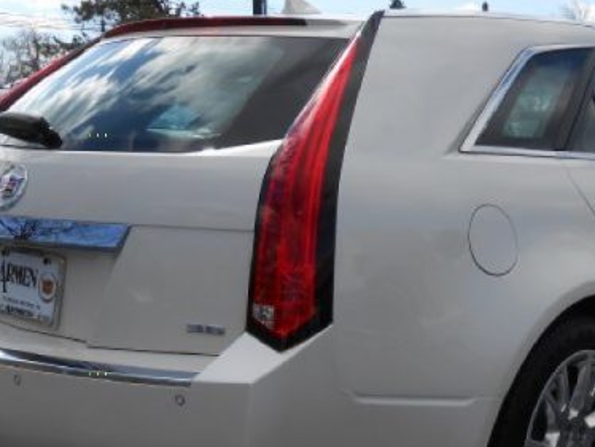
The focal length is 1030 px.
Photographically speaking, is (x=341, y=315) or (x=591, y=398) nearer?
(x=341, y=315)

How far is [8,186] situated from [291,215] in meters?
0.90

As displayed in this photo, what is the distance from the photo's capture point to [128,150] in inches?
109

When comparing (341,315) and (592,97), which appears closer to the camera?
(341,315)

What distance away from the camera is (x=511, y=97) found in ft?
9.85

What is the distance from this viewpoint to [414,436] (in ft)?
8.35

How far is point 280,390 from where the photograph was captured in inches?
93.6

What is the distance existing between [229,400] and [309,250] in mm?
394

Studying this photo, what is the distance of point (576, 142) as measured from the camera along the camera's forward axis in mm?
3174

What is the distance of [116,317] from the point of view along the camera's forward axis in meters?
2.60

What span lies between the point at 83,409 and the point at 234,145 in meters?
0.75

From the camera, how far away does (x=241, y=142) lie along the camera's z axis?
2657mm

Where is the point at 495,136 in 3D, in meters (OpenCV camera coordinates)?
(0.56, -0.25, 2.89)

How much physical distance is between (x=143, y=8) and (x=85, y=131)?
45385mm

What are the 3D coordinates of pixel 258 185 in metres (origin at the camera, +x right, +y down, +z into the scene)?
(-0.09, -0.09, 2.50)

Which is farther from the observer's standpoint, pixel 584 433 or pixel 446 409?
pixel 584 433

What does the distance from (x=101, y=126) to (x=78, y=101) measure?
9.1 inches

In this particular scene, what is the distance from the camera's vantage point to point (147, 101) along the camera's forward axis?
2964 millimetres

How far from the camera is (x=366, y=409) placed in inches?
98.1

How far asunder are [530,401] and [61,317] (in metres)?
1.27

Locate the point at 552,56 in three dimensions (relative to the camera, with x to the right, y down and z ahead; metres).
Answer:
(0.81, -0.53, 3.23)
